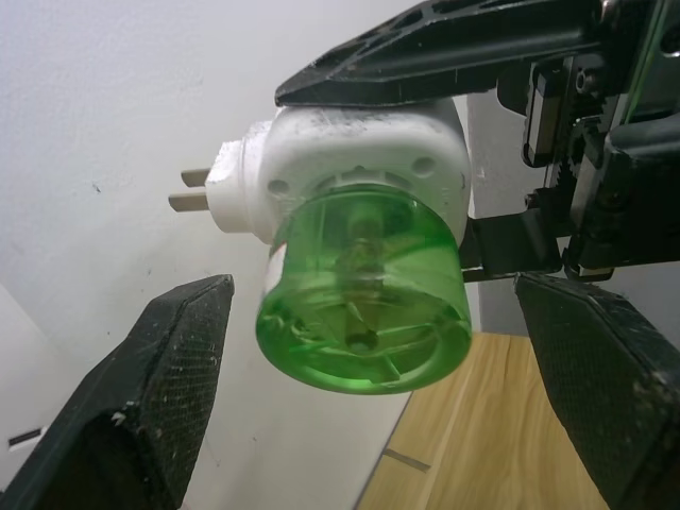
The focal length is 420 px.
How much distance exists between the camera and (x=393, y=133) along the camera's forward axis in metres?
0.086

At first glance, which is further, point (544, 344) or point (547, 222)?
point (547, 222)

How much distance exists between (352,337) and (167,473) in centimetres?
4.3

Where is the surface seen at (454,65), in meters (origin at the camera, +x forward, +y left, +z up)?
(0.088, -0.025, 0.039)

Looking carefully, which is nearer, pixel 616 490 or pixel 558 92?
pixel 616 490

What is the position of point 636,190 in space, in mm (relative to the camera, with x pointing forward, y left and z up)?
(98, -72, 14)

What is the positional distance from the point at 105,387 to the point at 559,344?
0.081m

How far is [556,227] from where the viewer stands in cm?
12.7

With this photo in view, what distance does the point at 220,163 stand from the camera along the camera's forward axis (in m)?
0.106

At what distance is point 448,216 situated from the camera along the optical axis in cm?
9.9

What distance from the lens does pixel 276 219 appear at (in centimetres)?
10.2

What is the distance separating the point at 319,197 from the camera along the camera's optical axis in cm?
9.3

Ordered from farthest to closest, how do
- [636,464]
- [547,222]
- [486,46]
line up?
[547,222] → [486,46] → [636,464]

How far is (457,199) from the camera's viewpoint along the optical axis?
0.314ft

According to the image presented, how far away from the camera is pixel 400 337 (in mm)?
91

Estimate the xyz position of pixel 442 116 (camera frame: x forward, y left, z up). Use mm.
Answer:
(88, -23, 29)

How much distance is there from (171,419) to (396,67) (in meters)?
0.081

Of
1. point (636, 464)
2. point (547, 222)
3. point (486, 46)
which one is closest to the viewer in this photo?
point (636, 464)

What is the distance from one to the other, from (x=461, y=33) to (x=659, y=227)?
0.072 meters

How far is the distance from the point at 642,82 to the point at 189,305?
9.8 centimetres

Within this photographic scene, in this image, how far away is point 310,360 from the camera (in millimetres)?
96

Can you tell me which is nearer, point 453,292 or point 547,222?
point 453,292

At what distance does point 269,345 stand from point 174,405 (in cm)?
2.8
